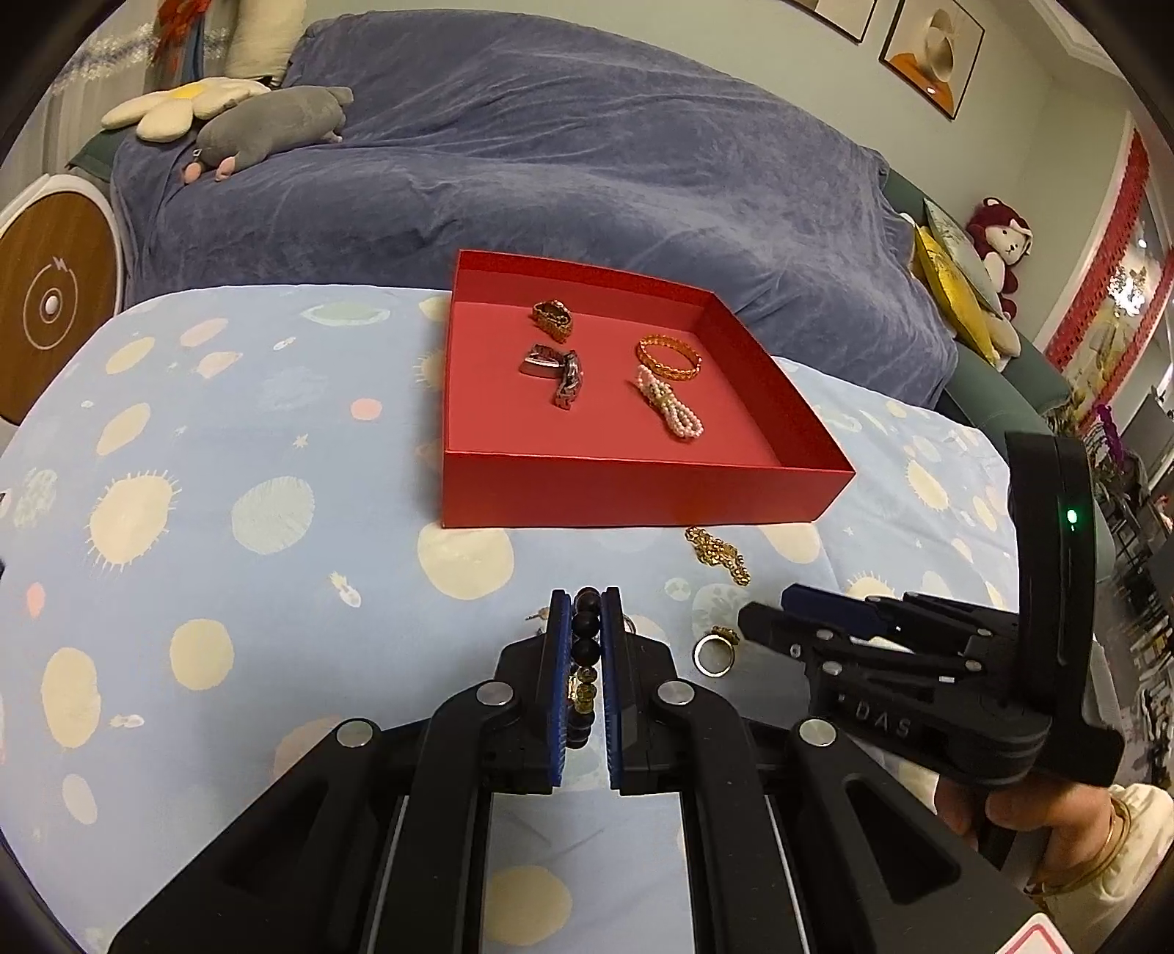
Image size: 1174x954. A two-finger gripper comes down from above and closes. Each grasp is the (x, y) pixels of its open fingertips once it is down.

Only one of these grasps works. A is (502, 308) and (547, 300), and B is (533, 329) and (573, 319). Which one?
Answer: B

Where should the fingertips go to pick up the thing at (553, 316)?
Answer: [[536, 330], [575, 322]]

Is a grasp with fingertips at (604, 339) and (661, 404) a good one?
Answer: No

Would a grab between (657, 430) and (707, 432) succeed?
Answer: Yes

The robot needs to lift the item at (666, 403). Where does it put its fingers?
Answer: [[632, 373], [701, 448]]

